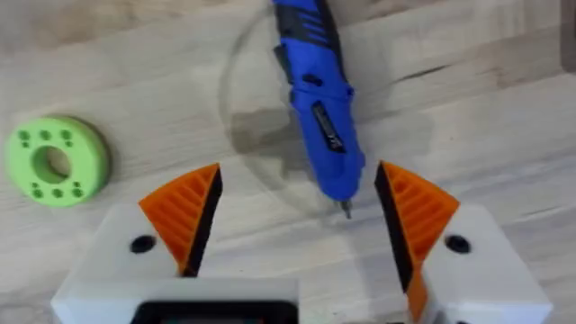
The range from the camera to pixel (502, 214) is 34.7 centimetres.
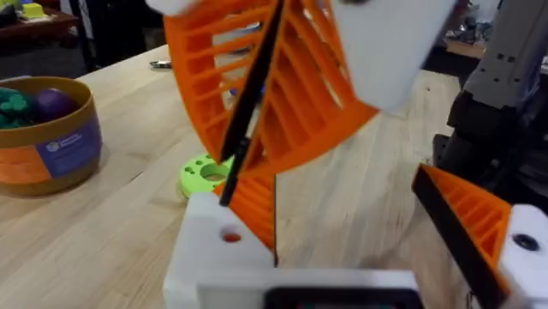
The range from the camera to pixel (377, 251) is 35.3 centimetres.
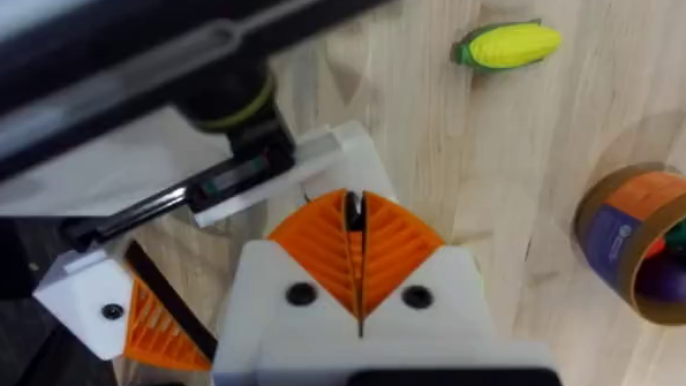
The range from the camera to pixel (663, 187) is 38.3 centimetres.
